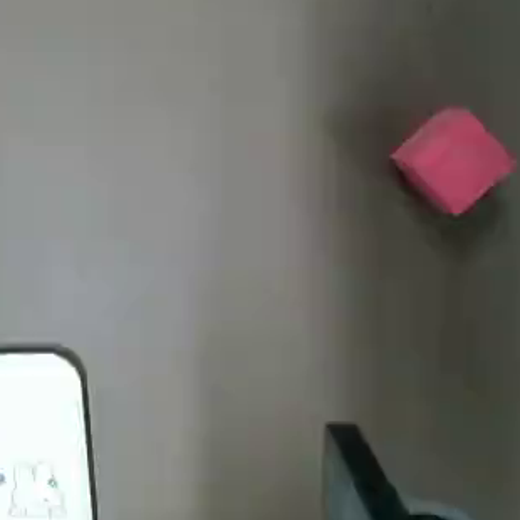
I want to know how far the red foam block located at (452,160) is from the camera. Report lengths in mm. 517 mm
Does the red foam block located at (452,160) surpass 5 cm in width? yes
